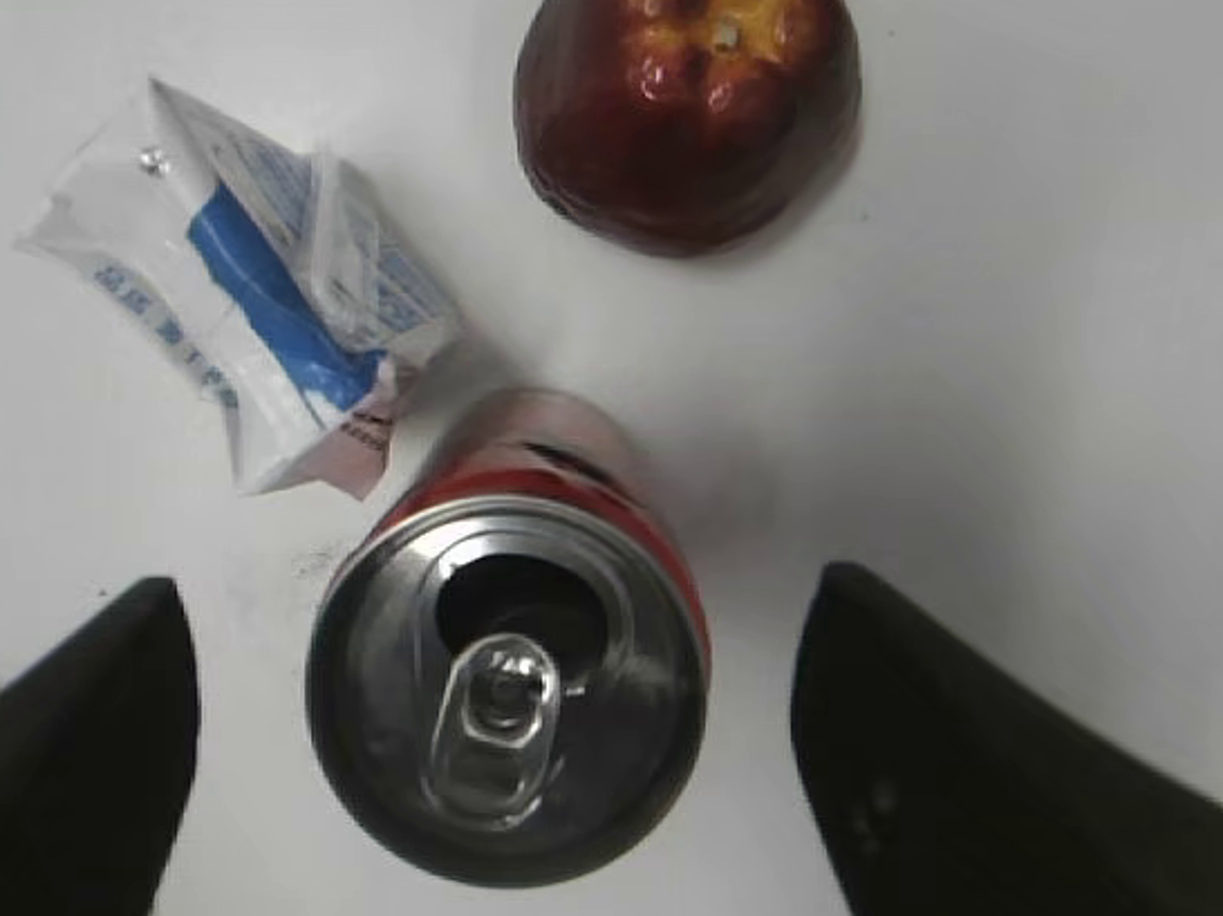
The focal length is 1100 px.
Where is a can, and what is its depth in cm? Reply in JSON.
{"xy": [509, 664], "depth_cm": 14.6}
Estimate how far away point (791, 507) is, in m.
0.282
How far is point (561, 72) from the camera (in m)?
0.219
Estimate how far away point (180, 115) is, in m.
0.179
